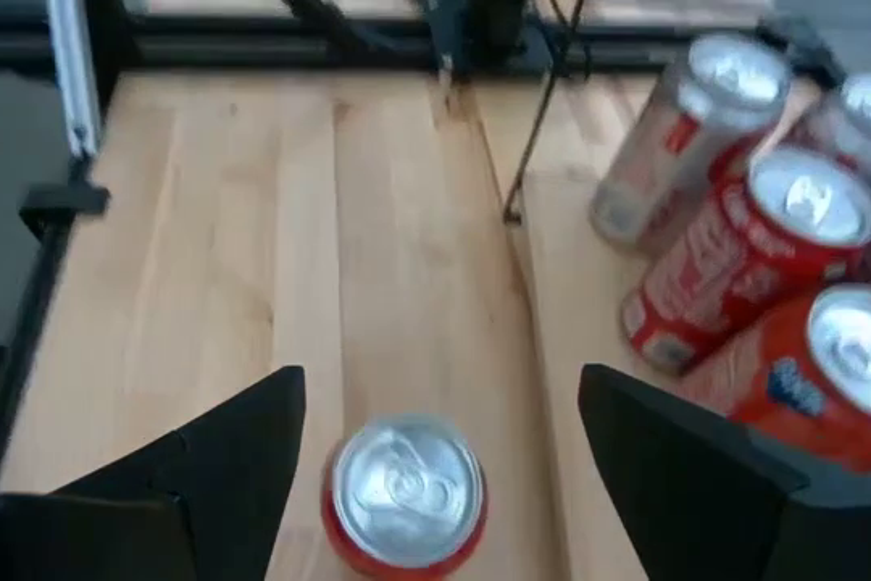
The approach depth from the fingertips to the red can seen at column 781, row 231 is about 112 millimetres.
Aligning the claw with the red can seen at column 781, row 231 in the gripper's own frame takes 146 millimetres to the right and 5 millimetres up.
